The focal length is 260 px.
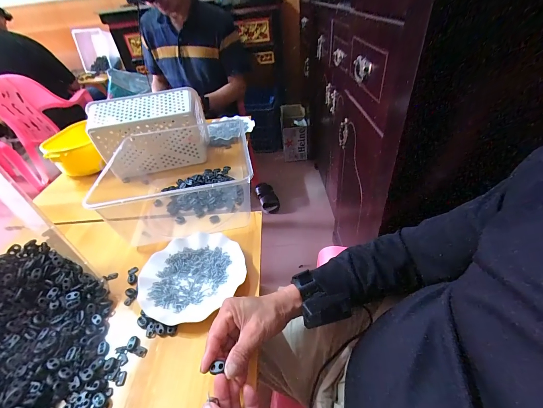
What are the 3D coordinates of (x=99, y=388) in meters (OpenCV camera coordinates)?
(-0.233, 0.248, 0.348)

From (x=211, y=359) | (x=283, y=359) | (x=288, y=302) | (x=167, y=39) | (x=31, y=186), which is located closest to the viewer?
(x=211, y=359)

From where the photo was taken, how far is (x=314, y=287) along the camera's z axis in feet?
1.261

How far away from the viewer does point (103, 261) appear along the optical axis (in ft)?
2.470

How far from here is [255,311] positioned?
1.109 feet

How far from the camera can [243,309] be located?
33.9 centimetres

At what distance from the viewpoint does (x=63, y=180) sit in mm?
805

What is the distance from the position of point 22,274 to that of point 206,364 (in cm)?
37.6

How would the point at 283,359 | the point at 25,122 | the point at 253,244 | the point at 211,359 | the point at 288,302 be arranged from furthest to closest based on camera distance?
the point at 25,122
the point at 253,244
the point at 283,359
the point at 288,302
the point at 211,359

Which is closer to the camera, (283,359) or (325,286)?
(325,286)

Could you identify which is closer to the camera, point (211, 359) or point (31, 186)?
point (211, 359)

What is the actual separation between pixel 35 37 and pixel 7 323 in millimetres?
2548

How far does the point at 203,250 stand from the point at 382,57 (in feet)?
1.674

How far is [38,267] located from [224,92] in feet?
3.327

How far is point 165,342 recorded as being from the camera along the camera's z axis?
0.393 meters

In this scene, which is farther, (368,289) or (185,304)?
(185,304)

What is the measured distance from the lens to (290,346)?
0.426 meters

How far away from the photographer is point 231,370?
1.006 ft

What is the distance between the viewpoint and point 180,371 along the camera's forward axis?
362 millimetres

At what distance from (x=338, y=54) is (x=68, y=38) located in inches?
84.96

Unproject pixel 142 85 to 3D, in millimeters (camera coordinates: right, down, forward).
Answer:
(-750, -692, 1501)

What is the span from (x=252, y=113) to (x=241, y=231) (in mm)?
1413

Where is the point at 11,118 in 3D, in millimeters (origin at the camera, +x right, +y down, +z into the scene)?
(-1459, -481, 1445)
